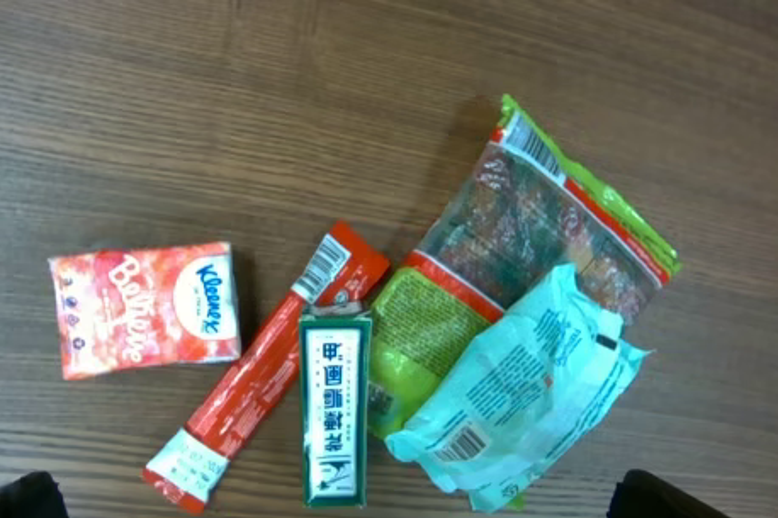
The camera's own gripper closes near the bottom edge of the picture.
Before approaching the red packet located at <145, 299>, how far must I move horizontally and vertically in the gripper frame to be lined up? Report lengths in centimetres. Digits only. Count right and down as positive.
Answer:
(-7.9, 2.4)
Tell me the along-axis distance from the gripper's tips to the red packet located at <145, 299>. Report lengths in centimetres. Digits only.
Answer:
13.3
